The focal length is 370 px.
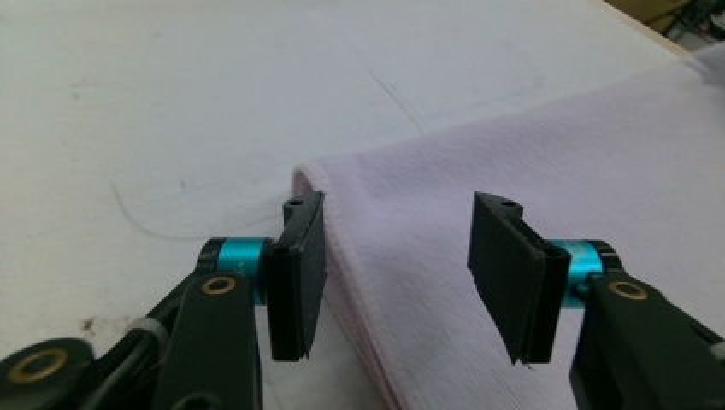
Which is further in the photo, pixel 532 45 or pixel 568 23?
pixel 568 23

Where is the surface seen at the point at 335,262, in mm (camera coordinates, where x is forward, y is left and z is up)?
(116, 8, -18)

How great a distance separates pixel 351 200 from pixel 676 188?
0.639 ft

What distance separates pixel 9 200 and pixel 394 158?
149 mm

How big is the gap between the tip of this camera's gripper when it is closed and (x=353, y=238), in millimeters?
32

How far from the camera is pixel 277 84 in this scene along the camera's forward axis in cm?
20.2

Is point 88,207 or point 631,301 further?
point 88,207

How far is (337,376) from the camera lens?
4.63 inches

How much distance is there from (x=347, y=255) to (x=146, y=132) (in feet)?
0.37

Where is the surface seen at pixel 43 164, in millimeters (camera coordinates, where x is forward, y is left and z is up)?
(142, 124, 16)

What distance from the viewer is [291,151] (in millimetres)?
174

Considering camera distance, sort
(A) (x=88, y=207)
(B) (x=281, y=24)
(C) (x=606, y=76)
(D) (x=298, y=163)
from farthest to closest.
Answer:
(C) (x=606, y=76), (B) (x=281, y=24), (D) (x=298, y=163), (A) (x=88, y=207)

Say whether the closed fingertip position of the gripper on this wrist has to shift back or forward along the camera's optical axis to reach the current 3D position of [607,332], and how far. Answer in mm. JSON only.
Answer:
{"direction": "back", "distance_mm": 53}

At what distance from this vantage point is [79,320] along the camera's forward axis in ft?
0.37

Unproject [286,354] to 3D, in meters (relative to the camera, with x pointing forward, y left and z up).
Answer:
(0.075, 0.015, -0.030)

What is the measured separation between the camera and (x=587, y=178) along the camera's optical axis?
20.3cm

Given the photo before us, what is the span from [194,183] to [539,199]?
163 millimetres

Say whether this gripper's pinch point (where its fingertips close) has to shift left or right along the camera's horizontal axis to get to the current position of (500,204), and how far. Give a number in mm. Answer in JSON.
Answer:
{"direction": "right", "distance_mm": 26}

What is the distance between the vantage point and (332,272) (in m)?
0.12

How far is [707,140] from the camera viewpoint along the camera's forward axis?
0.803 feet

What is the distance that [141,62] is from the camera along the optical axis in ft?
0.62

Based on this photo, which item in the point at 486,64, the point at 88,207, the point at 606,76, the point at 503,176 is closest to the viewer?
the point at 88,207

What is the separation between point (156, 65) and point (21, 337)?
139 mm

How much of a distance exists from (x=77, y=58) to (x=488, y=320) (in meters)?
0.22

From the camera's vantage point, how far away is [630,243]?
7.15 inches

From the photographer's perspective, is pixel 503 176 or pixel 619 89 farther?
pixel 619 89

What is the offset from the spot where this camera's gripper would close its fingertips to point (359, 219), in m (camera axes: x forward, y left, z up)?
(0.038, 0.011, 0.001)
